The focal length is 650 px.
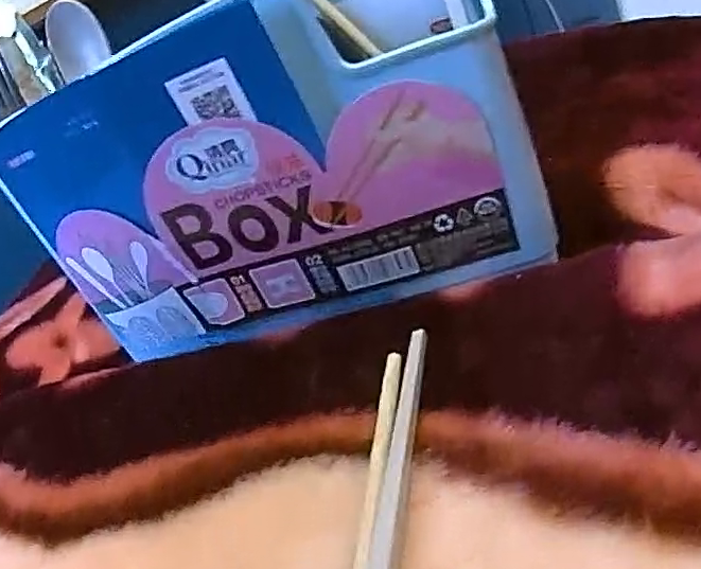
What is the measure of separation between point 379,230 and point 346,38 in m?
0.076

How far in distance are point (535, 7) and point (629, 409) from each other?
1.182 m

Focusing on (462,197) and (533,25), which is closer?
(462,197)

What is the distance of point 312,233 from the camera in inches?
8.38

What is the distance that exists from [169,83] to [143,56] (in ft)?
0.038

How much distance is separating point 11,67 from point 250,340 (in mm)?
166

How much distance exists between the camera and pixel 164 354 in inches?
10.45

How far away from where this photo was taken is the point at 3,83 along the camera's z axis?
0.817ft

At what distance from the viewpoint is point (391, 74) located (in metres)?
0.185

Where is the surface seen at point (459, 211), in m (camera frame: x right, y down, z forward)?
(0.034, -0.024, 0.208)

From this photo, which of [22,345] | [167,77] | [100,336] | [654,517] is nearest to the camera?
[654,517]

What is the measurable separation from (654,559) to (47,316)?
0.360 metres

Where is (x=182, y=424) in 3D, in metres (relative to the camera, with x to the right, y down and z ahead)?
(-0.056, 0.045, 0.209)

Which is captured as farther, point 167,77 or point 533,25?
point 533,25

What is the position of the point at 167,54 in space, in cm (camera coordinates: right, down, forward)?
(-5.2, -7.1, 17.9)

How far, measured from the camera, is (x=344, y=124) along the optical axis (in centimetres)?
19.1

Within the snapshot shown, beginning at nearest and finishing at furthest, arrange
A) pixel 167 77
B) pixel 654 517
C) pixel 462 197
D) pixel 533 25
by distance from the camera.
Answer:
pixel 654 517, pixel 167 77, pixel 462 197, pixel 533 25

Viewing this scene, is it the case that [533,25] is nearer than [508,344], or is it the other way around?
[508,344]

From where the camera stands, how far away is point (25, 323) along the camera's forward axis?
37.9 centimetres

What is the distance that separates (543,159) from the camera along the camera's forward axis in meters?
0.282

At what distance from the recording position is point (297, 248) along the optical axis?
21.8 cm

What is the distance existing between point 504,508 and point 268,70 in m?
0.133

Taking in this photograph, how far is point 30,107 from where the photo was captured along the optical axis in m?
0.195
